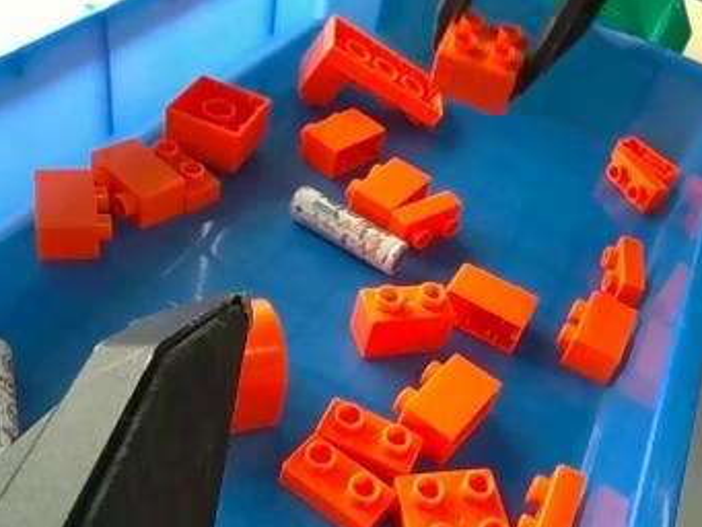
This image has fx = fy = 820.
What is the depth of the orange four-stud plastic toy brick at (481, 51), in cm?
33.6
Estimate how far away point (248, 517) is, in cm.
21.5
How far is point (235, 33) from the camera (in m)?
0.350
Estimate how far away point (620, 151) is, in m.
0.371
